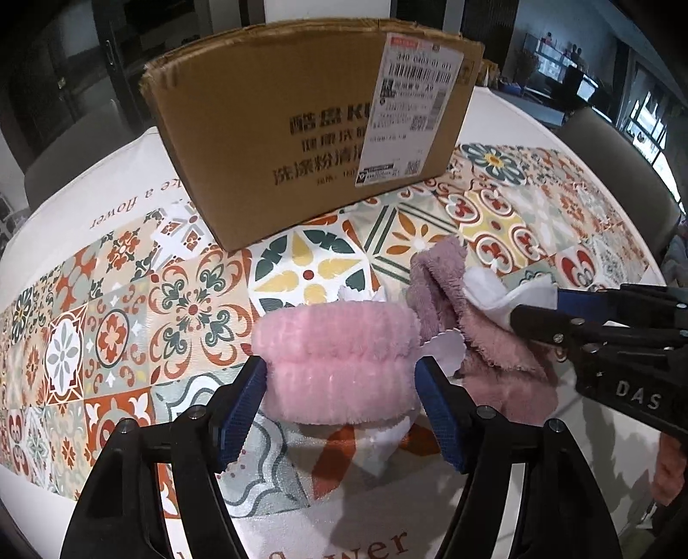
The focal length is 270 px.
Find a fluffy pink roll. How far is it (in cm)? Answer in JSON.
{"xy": [340, 361], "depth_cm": 10.0}
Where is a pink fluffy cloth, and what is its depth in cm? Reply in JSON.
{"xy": [519, 397], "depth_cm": 13.6}
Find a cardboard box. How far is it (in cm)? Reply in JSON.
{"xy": [263, 113], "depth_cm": 11.3}
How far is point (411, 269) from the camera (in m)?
0.160
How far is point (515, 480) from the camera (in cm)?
11.5
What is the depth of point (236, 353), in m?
0.159
